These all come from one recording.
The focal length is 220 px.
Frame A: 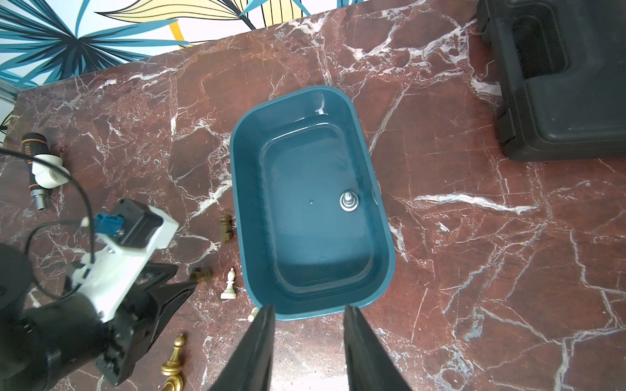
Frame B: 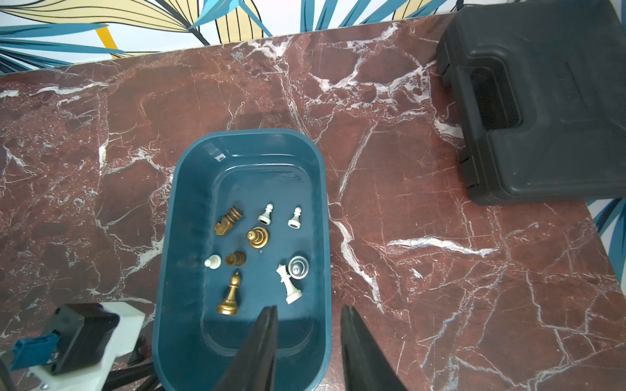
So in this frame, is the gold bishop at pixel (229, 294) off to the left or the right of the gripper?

left

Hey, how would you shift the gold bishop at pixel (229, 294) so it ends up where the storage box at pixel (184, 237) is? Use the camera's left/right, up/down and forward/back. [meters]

0.047 metres left; 0.066 metres up; 0.013 metres back

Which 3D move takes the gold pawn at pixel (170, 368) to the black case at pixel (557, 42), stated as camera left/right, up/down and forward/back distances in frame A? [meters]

0.456 metres right; 0.374 metres up; 0.062 metres back

